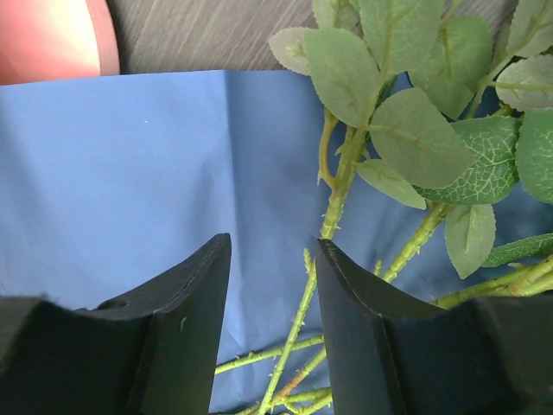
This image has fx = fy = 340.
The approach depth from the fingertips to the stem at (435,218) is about 0.6 cm.
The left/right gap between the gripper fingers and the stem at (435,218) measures 6.9 cm right.
